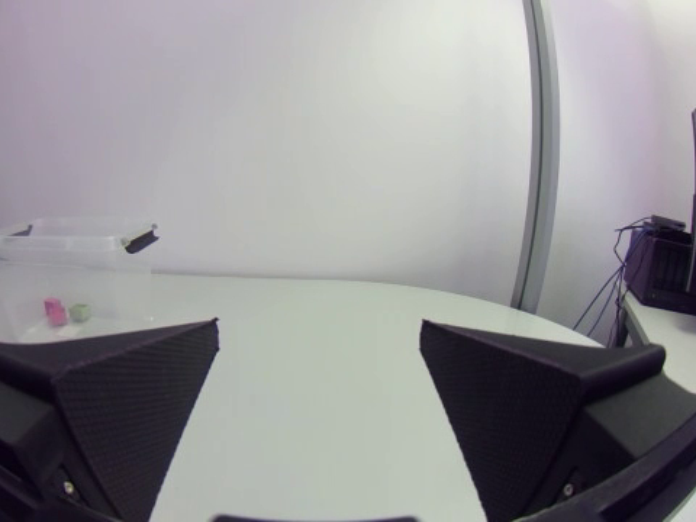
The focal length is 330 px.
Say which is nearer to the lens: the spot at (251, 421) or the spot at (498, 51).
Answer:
the spot at (251, 421)
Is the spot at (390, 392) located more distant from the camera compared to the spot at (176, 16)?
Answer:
no
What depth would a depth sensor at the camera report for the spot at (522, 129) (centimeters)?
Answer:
approx. 81.2 cm
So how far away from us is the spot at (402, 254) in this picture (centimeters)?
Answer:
approx. 85.4 cm
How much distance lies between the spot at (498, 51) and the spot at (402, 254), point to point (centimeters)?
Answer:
approx. 65.6 cm
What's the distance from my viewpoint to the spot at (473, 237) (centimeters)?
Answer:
approx. 87.7 cm
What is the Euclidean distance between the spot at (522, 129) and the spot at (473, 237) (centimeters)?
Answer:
approx. 35.6 cm
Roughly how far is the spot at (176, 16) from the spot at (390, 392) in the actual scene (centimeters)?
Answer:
approx. 91.4 cm
